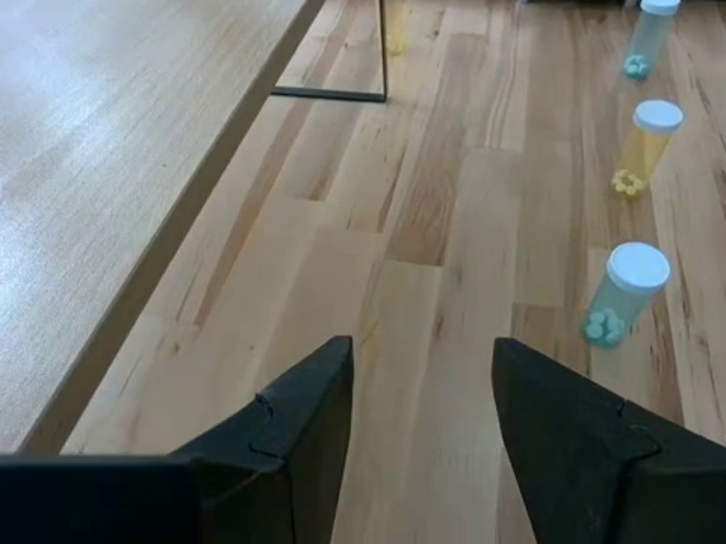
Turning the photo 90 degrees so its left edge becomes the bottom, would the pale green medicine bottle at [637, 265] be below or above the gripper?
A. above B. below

A.

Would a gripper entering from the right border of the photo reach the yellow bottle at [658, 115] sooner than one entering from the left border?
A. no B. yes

B.

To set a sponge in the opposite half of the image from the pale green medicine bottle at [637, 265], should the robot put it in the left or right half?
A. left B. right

A.

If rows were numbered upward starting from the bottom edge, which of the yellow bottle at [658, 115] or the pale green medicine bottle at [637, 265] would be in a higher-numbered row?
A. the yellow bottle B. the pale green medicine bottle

A.

